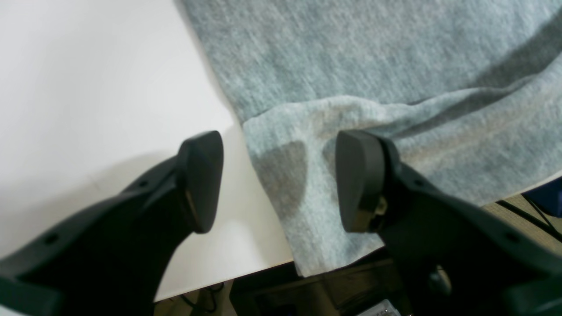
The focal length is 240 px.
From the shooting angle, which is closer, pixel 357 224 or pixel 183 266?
pixel 357 224

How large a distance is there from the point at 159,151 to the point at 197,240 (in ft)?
0.213

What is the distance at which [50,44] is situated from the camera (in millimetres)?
135

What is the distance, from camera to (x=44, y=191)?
0.168 m

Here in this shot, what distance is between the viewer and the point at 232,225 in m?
0.155

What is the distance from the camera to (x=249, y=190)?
147 millimetres

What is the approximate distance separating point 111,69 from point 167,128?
45 mm

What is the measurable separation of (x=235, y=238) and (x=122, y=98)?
0.110 metres

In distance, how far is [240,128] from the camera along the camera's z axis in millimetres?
136

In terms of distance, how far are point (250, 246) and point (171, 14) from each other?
0.141 metres

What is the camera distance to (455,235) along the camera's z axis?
6.0 cm

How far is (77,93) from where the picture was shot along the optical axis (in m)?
0.142

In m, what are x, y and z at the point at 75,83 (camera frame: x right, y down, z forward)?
(-0.125, -0.046, 0.140)

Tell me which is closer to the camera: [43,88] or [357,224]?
[357,224]

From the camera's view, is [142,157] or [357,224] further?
[142,157]

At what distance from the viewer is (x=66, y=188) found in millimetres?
165

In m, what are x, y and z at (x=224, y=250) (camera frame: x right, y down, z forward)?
(-0.042, 0.061, 0.161)

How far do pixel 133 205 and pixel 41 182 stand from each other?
0.167 m

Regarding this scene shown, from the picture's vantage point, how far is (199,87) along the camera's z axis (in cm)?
13.1

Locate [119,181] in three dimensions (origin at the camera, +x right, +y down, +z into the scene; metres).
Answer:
(-0.110, 0.014, 0.156)

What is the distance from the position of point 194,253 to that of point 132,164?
0.072 metres
